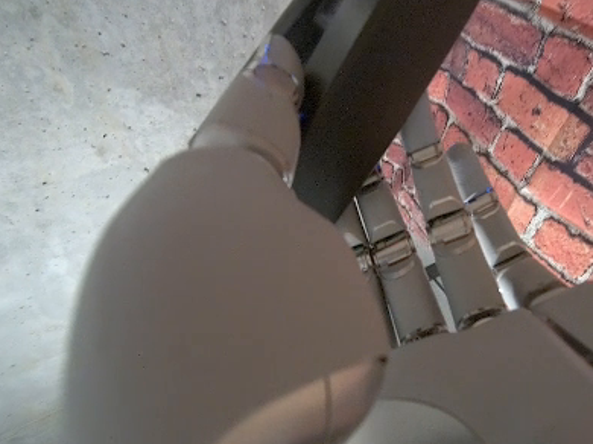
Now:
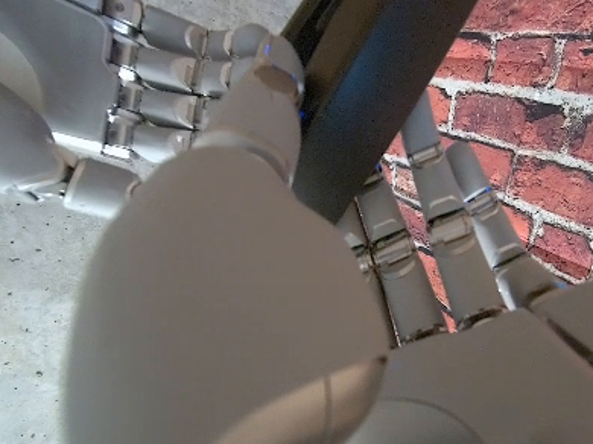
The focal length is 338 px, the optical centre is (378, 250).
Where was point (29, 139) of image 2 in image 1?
out of view
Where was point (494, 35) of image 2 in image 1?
out of view
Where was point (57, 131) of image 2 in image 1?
out of view
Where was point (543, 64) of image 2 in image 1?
out of view
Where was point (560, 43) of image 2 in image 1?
out of view
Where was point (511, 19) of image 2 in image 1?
out of view
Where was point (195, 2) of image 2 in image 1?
out of view
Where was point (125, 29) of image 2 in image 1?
out of view
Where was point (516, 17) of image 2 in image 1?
out of view
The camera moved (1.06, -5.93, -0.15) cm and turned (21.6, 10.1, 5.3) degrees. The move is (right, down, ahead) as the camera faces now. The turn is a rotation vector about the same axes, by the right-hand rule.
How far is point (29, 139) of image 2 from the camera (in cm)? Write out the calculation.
In image 1: out of view, so can't triangulate
Depth ≈ 13.9 cm
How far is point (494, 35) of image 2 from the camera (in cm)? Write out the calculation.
In image 1: out of view, so can't triangulate
Depth ≈ 48.3 cm
